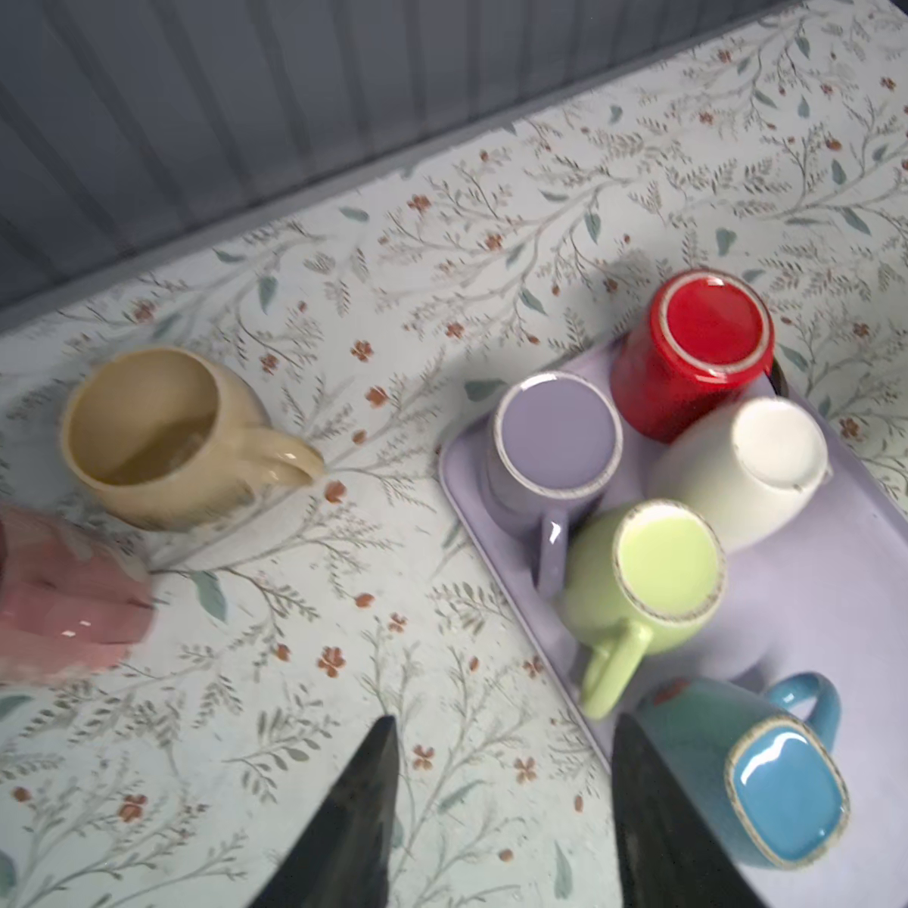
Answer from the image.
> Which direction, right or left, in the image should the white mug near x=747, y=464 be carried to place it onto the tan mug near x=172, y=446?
Left
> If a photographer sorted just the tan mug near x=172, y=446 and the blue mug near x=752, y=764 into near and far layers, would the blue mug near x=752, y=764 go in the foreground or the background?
The foreground
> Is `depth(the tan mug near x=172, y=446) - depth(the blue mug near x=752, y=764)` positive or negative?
Positive
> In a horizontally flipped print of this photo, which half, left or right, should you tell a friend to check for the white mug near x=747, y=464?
Left
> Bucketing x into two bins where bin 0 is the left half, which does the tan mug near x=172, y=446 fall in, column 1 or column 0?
Column 0
